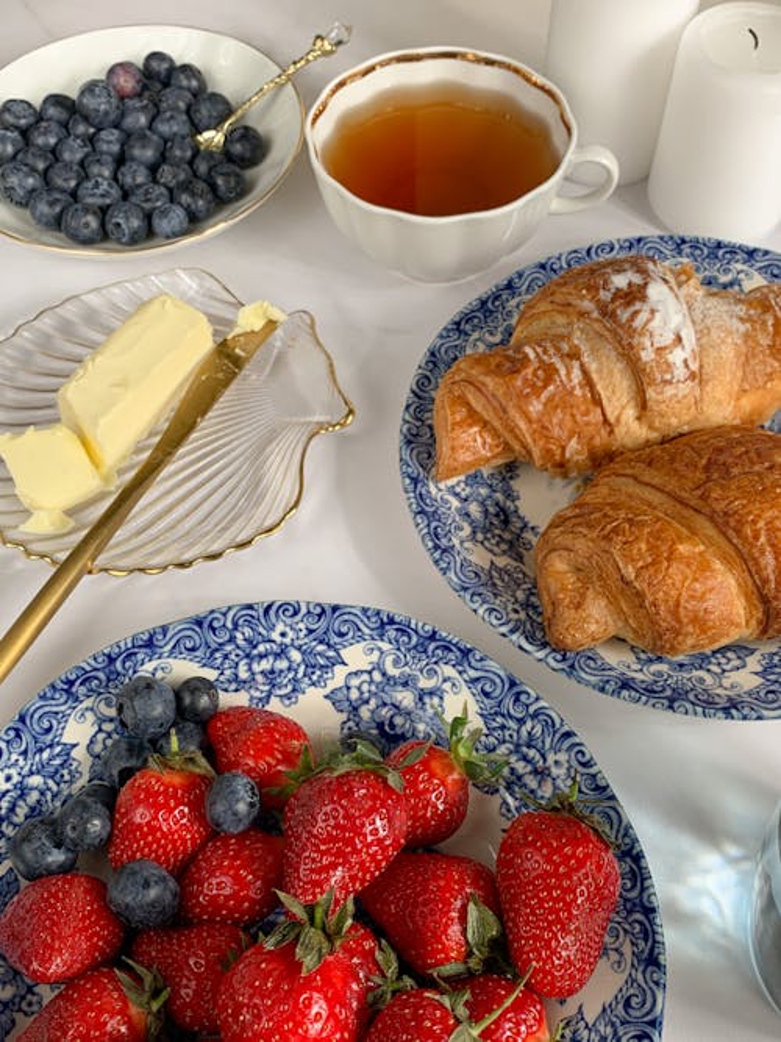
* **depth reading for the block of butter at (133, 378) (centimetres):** 50.4
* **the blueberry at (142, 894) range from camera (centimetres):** 41.2
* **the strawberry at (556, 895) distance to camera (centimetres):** 40.0
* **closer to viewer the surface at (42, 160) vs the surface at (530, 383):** surface at (530, 383)
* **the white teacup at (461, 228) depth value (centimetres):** 51.5
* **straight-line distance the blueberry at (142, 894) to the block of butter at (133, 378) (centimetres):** 16.8
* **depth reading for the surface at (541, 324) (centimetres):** 50.1
